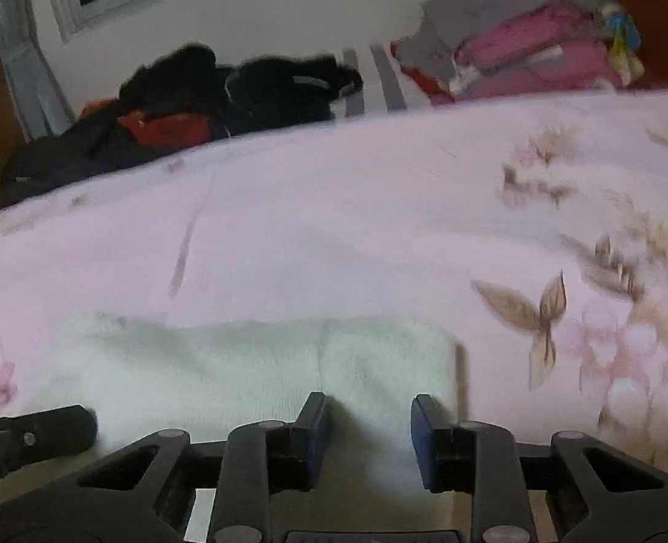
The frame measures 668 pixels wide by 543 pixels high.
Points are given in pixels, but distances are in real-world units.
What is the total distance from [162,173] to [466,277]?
290 mm

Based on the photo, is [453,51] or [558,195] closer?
[558,195]

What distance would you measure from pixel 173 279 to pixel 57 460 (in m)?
0.13

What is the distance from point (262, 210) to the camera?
30.0cm

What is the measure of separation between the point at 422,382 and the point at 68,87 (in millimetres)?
2060

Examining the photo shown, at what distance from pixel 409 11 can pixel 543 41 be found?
75.1cm

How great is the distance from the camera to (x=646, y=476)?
0.06 meters

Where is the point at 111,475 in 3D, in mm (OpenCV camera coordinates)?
(-43, 38, 74)

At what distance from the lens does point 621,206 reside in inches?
9.58

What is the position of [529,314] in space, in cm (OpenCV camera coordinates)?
(9.4, 2.0, 20.6)

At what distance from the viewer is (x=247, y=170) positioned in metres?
0.34

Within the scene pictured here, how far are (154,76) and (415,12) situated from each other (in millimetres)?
987

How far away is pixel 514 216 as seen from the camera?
0.843 ft

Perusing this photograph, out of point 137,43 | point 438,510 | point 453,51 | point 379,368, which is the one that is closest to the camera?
point 438,510

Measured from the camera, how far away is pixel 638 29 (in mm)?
960

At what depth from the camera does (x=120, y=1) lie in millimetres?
1463

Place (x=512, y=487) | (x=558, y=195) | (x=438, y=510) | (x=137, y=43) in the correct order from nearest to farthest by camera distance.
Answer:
(x=512, y=487) < (x=438, y=510) < (x=558, y=195) < (x=137, y=43)

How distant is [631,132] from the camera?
0.999 feet

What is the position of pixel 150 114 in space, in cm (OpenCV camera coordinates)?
(-50.9, -43.4, 113.1)

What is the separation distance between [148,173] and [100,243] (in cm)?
10.6

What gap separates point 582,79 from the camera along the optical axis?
3.017 feet

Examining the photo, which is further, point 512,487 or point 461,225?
point 461,225
